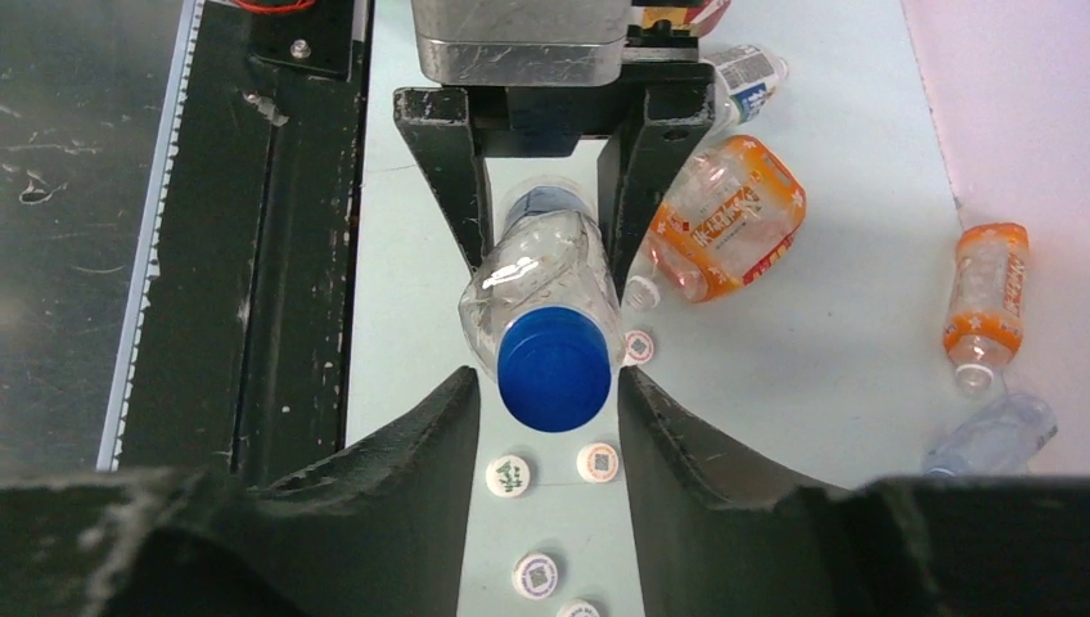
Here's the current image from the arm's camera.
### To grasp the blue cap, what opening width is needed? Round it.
Close to 1 inch.

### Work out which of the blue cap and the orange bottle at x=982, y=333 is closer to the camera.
The blue cap is closer.

